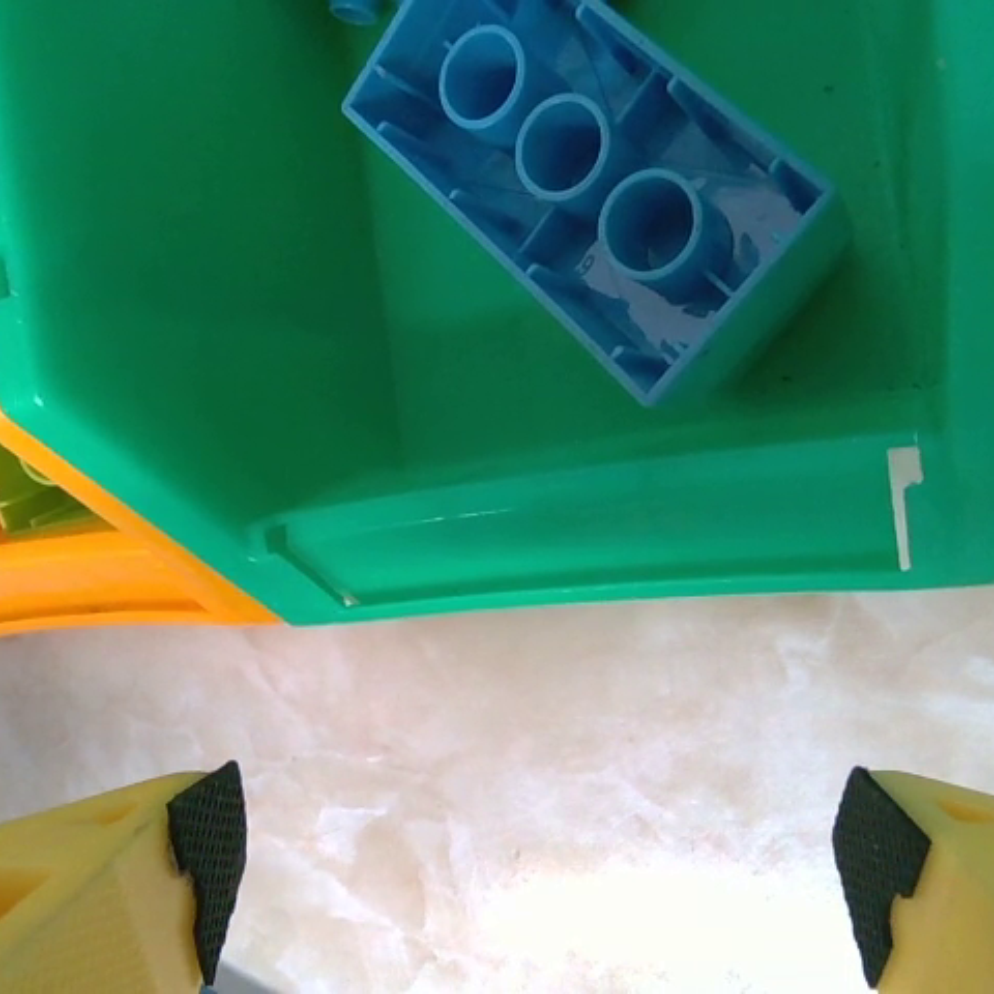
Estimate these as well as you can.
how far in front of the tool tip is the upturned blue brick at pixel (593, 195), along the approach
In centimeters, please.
About 4.0 centimeters, forward only.

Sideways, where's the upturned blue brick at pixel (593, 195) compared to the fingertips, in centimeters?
0.7 centimeters right.

